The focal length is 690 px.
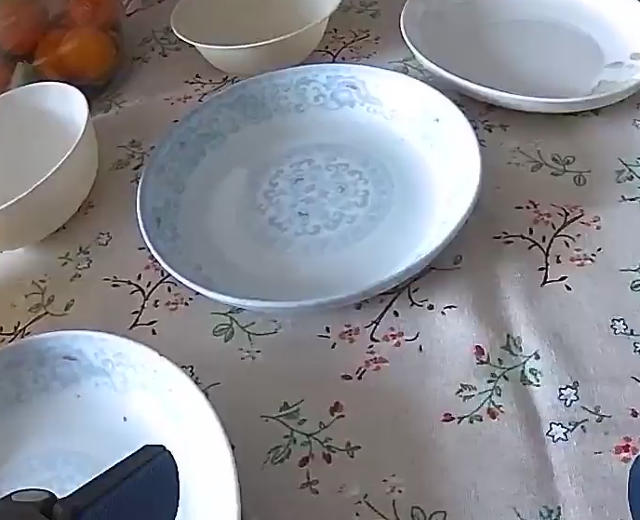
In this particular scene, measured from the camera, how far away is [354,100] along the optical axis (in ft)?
1.331

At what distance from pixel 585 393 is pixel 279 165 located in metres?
0.207

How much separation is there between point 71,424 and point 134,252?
106 mm

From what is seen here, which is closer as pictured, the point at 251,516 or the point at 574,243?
the point at 251,516

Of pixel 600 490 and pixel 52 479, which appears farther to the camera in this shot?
pixel 52 479

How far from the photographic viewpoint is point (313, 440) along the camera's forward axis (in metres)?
0.284

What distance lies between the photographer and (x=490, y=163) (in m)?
0.376

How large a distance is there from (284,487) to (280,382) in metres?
0.050

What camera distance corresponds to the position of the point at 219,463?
0.253 metres

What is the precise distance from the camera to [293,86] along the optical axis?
0.410 metres

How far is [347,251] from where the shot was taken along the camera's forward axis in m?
0.341

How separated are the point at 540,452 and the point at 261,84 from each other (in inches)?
10.42

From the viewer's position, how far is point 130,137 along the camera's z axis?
1.414 ft

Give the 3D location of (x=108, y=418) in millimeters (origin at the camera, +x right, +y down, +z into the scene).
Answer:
(-96, 70, 296)

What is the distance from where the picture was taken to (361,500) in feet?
0.864

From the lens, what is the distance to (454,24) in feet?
1.523

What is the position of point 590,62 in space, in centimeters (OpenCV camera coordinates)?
(17.7, -13.4, 42.3)

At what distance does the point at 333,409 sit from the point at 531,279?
115mm

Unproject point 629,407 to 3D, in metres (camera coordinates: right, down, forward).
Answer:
(0.131, 0.063, 0.269)

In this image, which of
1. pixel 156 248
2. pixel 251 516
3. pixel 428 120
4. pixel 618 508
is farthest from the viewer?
pixel 428 120

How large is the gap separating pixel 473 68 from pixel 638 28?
4.84 inches

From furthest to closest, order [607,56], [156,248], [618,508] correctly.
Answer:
1. [607,56]
2. [156,248]
3. [618,508]

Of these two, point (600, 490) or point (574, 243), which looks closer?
point (600, 490)
